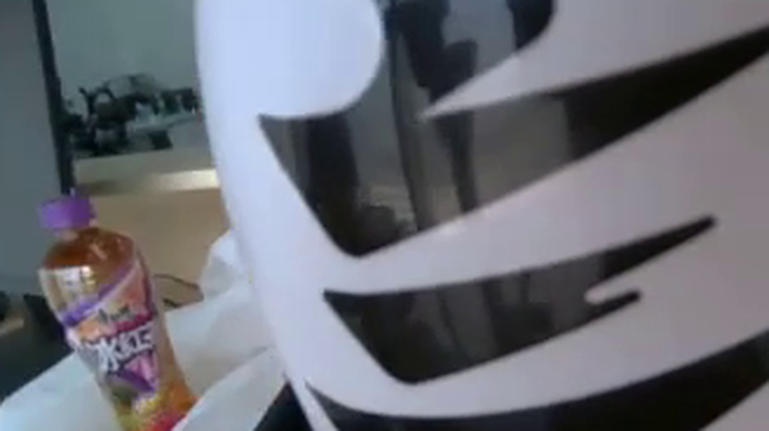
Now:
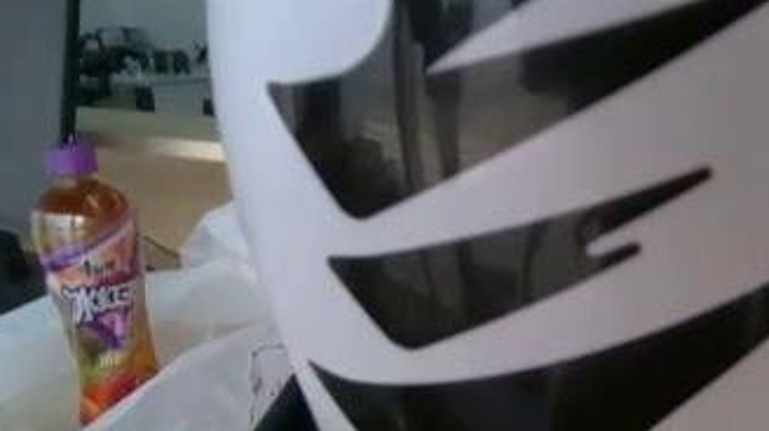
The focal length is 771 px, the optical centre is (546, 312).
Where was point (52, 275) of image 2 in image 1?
[71, 330]
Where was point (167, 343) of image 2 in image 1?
[200, 377]
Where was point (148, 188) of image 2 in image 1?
[157, 226]
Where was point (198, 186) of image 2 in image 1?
[211, 216]
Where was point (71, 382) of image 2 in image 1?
out of view
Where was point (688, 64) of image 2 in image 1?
moved
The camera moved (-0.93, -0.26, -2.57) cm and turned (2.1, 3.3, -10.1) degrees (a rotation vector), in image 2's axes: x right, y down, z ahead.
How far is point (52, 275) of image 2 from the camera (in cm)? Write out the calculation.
Match in image 1: (71, 330)
Lens distortion: small
Without the rotation = (71, 330) rotated by (-2.1, -3.3, 10.1) degrees = (10, 269)
Shift in x = 10 - 52 = -42 px
Pixels from centre = 10 - 546 = -536 px
Depth = (focal length · move right - pixels from centre · move ahead) / shift = (771 · (-0.93) - (-536) · (-2.57)) / (-42) = (-717.03 - 1377.52) / (-42) = -2094.55 / (-42) = 49.9 cm
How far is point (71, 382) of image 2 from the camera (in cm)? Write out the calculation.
Match in image 1: out of view, so can't triangulate
Depth by eye ≈ 57.2 cm
